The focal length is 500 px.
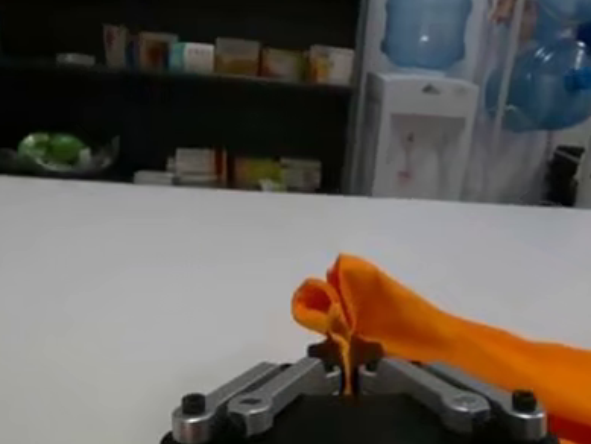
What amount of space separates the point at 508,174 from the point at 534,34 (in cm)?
58.9

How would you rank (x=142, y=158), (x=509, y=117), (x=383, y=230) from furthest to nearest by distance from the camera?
(x=142, y=158) > (x=509, y=117) > (x=383, y=230)

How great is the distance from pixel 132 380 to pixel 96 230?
0.741 feet

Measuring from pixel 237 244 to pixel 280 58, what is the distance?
138.3 centimetres

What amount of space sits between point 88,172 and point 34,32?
21.92 inches

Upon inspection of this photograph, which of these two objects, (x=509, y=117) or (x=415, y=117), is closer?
(x=415, y=117)

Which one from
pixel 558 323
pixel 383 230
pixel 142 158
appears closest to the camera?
pixel 558 323

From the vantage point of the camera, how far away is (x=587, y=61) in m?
1.455

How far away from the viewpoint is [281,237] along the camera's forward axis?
1.565 feet

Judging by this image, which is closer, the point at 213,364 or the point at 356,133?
the point at 213,364

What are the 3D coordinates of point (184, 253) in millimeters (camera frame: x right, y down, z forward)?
(-95, 27, 435)

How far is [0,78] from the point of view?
5.916ft

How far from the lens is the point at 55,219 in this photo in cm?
48.8

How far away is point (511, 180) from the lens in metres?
1.973

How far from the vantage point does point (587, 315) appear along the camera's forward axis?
370 millimetres

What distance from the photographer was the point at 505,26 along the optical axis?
1569 mm

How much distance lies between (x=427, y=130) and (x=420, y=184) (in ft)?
0.591

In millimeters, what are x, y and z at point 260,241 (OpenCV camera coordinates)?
(-32, 18, 467)

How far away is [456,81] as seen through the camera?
1495 millimetres

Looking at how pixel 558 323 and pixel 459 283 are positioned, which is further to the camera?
pixel 459 283

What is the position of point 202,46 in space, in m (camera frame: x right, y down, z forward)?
(-0.309, -0.588, 1.694)

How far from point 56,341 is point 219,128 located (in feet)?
5.330

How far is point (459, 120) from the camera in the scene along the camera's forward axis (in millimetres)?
1526
